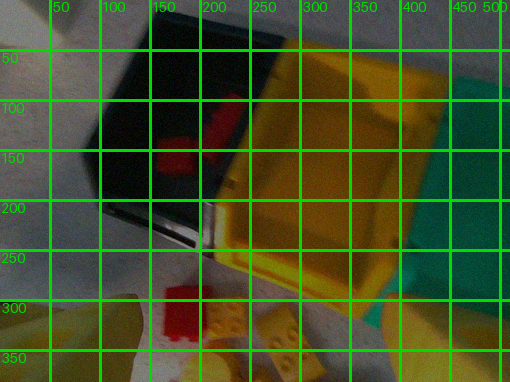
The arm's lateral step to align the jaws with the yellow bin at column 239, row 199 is 1.4cm left.
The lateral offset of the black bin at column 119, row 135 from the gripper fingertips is 11.8cm left.
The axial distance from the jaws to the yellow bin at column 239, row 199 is 13.1cm.
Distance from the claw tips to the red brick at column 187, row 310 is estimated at 17.7cm.
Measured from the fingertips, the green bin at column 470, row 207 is 24.7cm away.
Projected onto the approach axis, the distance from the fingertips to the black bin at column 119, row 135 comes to 19.1cm.
